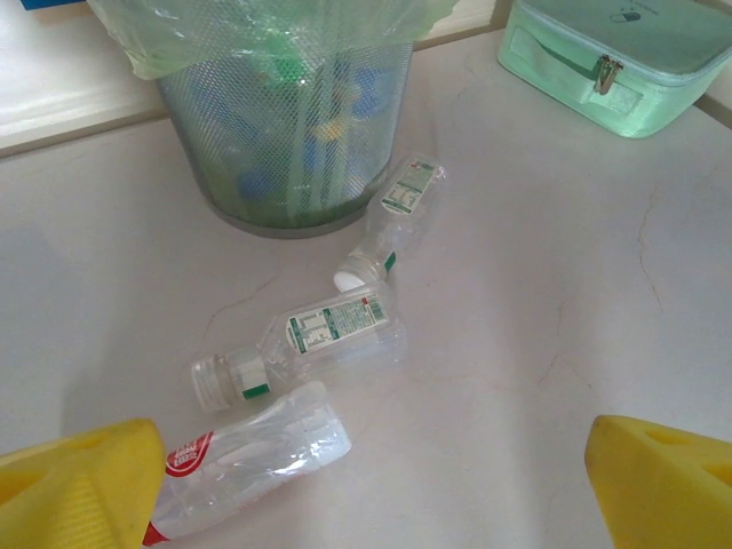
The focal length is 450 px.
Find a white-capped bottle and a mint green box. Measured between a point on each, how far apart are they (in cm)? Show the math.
White-capped bottle: at (349, 332), depth ≈ 33.3 cm
Mint green box: at (626, 62), depth ≈ 52.1 cm
Offset in the image plane ≈ 43.0 cm
Depth offset = 52.1 − 33.3 = 18.8 cm
Straight-line distance = √(offset in the image plane² + depth offset²) = √(43.0² + 18.8²) = 46.9 cm
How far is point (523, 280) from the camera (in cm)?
44.1
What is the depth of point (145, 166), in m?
0.507
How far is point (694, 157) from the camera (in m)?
0.566
